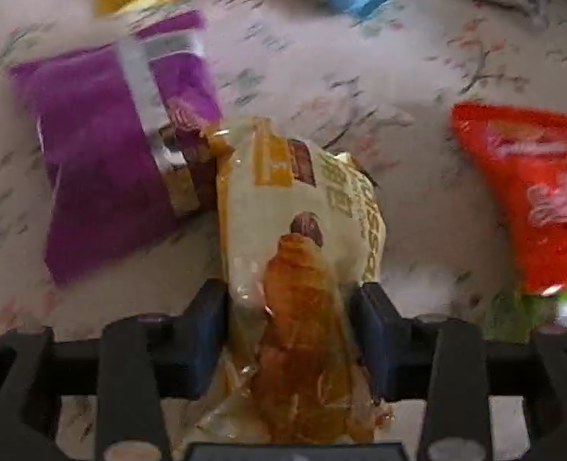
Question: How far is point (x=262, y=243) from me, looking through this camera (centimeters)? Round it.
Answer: It's 13 cm away.

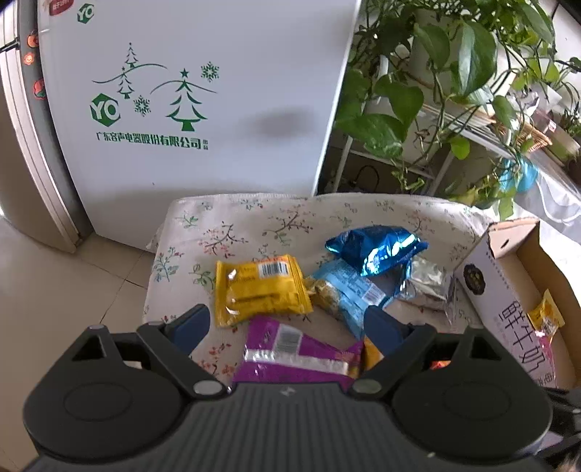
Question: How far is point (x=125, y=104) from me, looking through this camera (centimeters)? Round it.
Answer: It's 30 cm away.

